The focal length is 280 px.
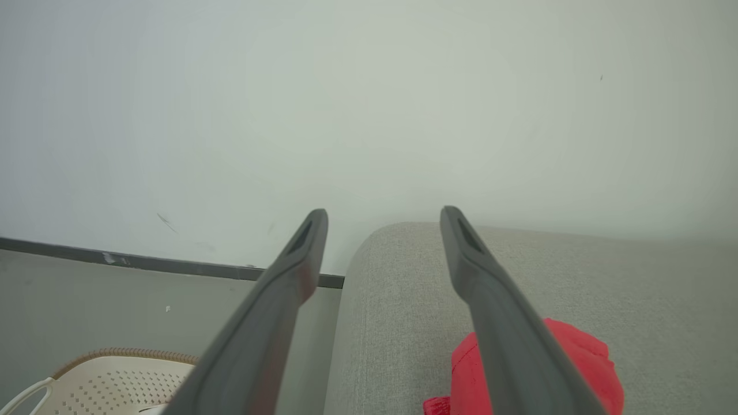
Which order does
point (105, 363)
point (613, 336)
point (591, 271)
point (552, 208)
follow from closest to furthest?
1. point (613, 336)
2. point (591, 271)
3. point (105, 363)
4. point (552, 208)

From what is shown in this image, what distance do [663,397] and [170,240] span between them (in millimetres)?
870

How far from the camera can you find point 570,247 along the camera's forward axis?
1.293 ft

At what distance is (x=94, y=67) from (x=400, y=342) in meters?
0.667

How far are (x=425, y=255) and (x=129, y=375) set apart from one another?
0.513m

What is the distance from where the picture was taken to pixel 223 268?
0.726 m

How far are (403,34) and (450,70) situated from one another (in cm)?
8.9

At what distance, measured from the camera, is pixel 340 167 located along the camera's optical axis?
55.2 cm

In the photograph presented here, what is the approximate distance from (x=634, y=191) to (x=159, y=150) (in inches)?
36.40

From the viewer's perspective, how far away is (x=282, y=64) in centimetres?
45.7

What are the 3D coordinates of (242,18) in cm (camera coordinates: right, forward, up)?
(-19.3, 42.4, 28.4)

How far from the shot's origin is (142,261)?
2.386 feet

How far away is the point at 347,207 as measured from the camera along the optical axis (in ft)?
1.977

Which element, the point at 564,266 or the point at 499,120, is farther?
the point at 499,120

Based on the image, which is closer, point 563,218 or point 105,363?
point 105,363

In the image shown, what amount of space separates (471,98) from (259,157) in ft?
1.307

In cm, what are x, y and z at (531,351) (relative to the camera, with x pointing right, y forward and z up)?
(3.3, 5.8, -3.0)

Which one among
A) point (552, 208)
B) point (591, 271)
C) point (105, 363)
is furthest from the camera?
point (552, 208)

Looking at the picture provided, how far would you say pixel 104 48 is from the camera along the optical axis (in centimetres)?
45.8

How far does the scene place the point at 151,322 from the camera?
0.617 meters

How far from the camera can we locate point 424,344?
0.270 m

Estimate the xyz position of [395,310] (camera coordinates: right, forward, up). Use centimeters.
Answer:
(2.8, 30.9, -11.4)
